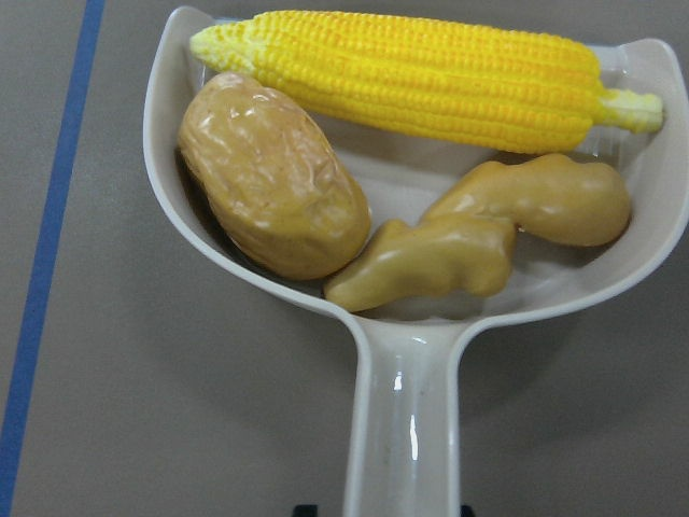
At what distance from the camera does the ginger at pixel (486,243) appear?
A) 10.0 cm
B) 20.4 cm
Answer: B
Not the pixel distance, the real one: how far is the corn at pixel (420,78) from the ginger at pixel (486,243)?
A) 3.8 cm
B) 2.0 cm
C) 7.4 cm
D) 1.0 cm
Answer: C
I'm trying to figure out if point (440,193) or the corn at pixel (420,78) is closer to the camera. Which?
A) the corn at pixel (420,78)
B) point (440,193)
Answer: A
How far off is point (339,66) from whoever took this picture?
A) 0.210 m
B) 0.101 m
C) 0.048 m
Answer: A
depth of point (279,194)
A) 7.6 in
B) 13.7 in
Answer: A
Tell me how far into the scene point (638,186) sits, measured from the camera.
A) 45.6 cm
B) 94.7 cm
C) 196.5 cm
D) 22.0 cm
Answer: D
